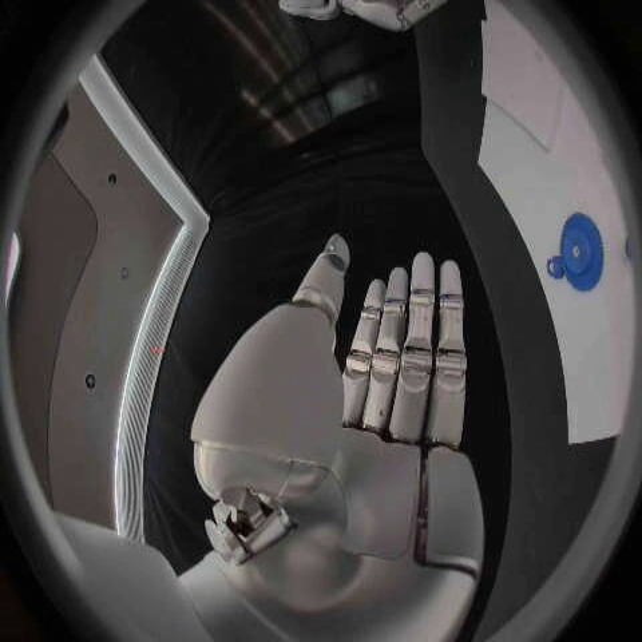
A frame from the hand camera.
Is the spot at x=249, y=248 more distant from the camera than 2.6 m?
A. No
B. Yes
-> A
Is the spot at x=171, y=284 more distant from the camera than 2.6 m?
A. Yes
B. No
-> B
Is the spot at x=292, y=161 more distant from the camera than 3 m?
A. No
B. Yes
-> A
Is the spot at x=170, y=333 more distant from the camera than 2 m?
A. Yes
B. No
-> B
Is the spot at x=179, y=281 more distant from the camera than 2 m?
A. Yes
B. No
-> B
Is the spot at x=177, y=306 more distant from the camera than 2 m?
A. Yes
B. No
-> B
